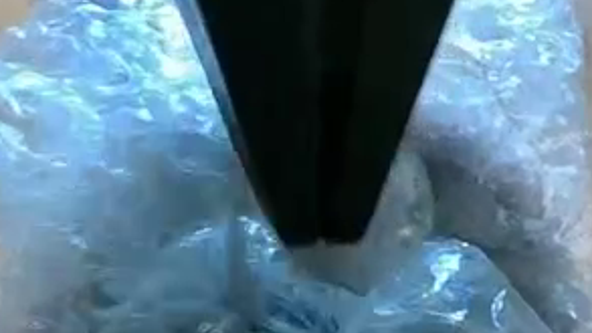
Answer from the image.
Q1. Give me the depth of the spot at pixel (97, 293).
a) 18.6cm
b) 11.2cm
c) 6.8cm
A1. b

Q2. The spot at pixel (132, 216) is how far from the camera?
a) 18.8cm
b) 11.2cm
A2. b

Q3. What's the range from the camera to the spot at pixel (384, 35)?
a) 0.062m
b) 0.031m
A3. a

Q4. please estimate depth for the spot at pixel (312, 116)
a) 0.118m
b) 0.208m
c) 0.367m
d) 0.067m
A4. d

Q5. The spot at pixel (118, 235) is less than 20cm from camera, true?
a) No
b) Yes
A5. b

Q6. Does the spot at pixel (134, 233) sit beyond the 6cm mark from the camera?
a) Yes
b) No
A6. a

